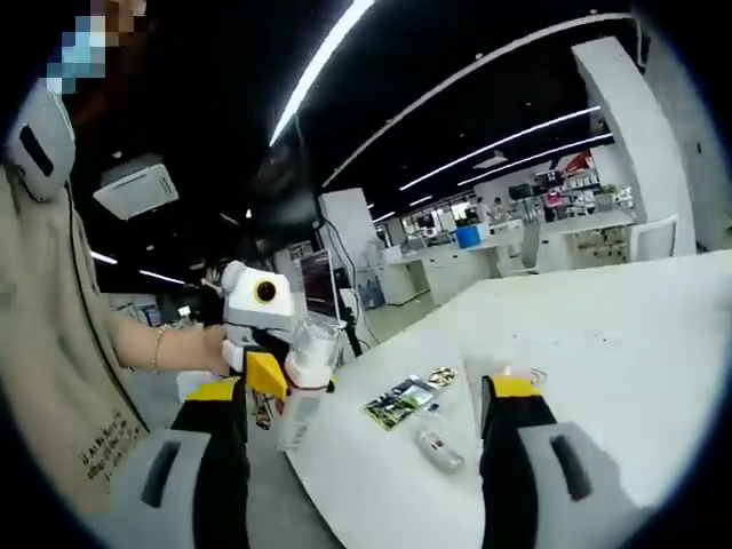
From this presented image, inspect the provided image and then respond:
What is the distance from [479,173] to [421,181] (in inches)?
58.90

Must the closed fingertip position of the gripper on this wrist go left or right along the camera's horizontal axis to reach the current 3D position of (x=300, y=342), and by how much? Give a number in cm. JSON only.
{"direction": "left", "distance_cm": 5.2}

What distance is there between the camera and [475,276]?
8.682 ft

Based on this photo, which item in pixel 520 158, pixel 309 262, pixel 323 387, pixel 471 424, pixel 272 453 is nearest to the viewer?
pixel 323 387

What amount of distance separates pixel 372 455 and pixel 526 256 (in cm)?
211.4

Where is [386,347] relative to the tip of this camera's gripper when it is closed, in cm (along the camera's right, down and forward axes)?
(6.8, 19.7, 67.9)

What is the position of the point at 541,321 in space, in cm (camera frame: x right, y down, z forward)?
(50.9, 13.6, 53.9)

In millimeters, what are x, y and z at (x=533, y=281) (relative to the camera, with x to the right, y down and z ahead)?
(740, 33, 855)

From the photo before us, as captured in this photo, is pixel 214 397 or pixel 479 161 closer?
pixel 214 397

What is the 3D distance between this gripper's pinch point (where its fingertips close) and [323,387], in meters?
0.049

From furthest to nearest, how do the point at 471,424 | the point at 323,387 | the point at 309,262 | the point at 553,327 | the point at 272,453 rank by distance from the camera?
the point at 309,262
the point at 553,327
the point at 272,453
the point at 471,424
the point at 323,387

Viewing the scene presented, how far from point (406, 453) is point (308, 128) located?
3.201 meters

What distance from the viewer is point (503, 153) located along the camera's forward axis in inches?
177.93

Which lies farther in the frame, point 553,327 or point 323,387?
point 553,327

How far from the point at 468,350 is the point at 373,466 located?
402mm

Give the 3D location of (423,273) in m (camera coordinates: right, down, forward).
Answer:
(1.049, -0.007, 4.078)

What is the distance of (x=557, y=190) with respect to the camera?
3.404 m

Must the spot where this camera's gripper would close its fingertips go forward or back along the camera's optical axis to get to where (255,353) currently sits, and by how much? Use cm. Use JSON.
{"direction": "forward", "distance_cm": 3.5}

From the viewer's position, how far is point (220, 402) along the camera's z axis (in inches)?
2.98

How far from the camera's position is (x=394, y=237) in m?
5.697

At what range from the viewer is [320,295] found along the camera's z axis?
861 mm

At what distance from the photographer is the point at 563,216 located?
3.458 meters

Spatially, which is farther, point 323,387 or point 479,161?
point 479,161

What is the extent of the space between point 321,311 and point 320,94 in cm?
233.7

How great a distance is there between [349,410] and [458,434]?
0.269 metres

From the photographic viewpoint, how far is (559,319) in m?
0.498

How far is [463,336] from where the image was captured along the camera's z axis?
67.3 cm
